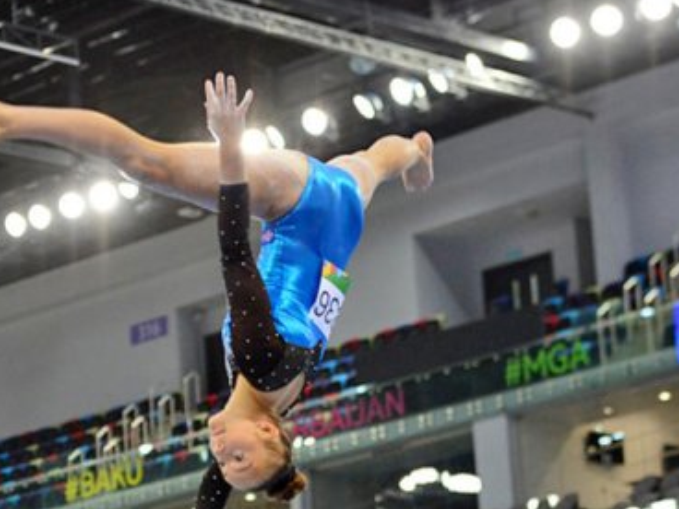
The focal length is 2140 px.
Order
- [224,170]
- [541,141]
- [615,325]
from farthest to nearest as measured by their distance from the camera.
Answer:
[541,141], [615,325], [224,170]

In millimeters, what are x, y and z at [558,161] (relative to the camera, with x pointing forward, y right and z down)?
(27535, 2786, -1193)

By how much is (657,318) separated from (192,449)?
6594mm

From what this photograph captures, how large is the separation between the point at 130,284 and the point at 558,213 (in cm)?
699

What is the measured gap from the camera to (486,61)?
25.4m

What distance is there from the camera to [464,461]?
26.2 m

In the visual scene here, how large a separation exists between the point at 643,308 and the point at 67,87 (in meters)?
7.90

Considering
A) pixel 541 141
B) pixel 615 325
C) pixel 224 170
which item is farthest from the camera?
pixel 541 141

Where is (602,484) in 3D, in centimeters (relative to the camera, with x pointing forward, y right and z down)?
(2639, 319, 280)

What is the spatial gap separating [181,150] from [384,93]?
65.6ft

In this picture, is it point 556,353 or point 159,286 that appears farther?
point 159,286

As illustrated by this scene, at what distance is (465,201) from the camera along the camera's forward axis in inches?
1114

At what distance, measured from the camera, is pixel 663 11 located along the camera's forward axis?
24033 millimetres

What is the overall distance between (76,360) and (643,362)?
11.9 meters

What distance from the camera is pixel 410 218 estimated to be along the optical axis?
28844 mm

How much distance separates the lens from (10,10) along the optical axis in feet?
80.5

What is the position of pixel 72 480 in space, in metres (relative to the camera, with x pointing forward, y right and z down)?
(27.68, -3.46, 2.94)

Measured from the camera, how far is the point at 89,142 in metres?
6.67

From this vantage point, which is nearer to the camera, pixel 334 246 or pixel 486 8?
pixel 334 246

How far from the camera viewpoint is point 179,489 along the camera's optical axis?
26.5 metres

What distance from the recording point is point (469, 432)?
25.4m

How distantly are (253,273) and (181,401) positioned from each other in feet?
75.1

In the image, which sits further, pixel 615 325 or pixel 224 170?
pixel 615 325
